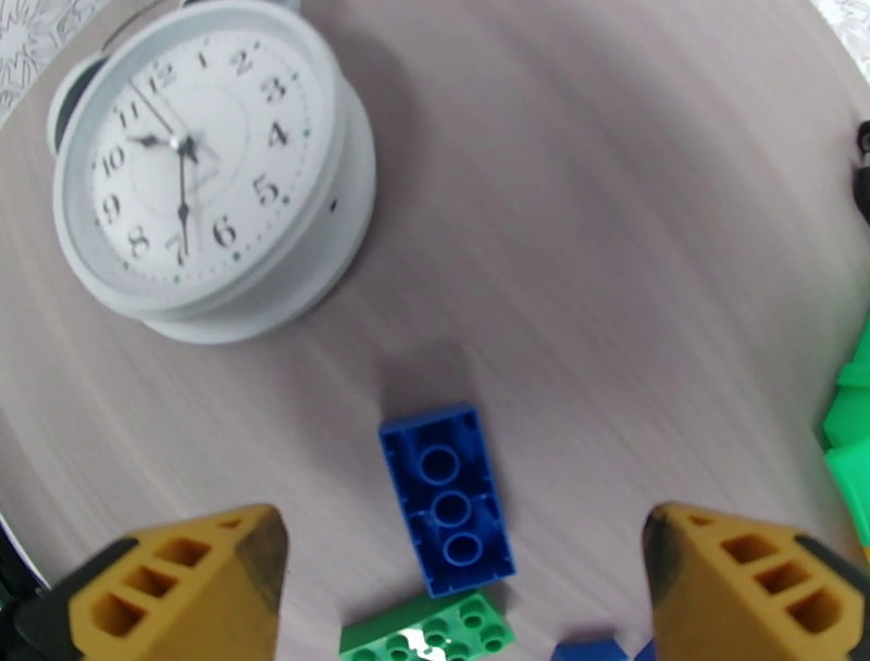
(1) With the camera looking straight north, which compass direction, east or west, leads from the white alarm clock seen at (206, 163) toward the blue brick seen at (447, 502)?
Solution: East
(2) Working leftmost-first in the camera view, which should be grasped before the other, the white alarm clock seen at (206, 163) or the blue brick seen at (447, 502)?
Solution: The white alarm clock
